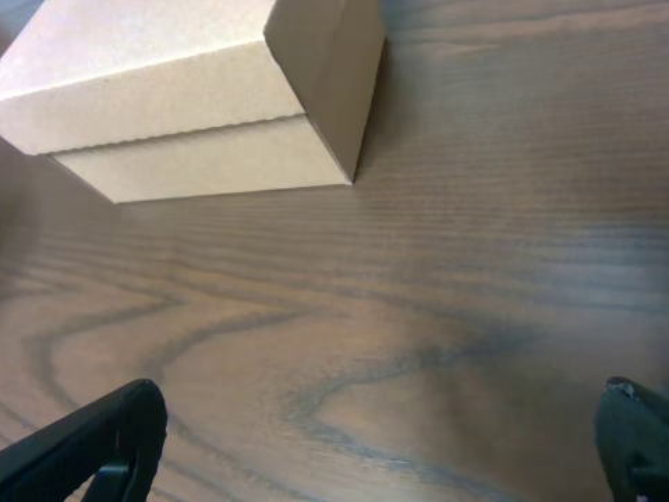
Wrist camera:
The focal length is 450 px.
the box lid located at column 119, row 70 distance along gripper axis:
14 cm.
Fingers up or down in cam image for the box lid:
Up.
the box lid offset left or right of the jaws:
11 cm left.
